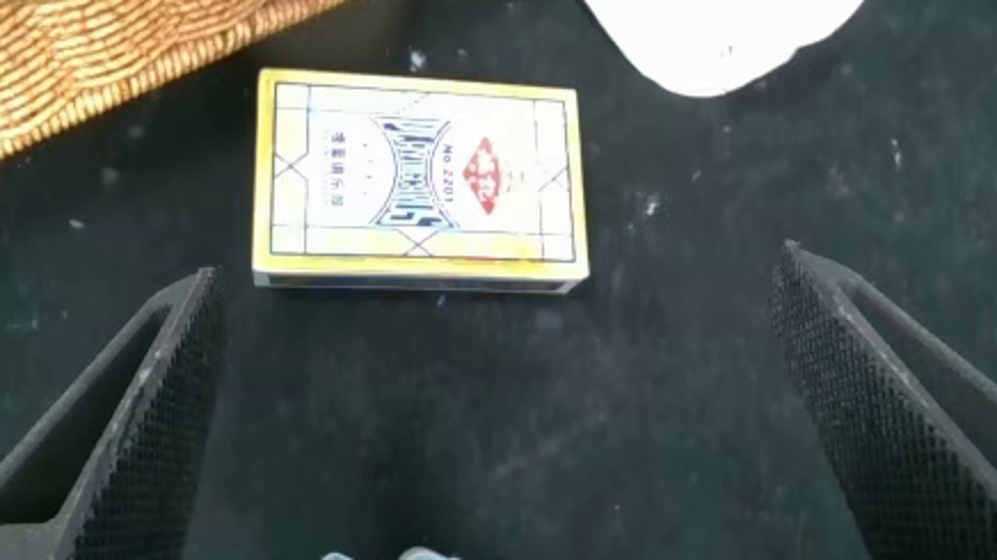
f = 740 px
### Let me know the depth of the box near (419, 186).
8.4 in

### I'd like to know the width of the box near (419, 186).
2.5 in

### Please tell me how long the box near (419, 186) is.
3.7 in

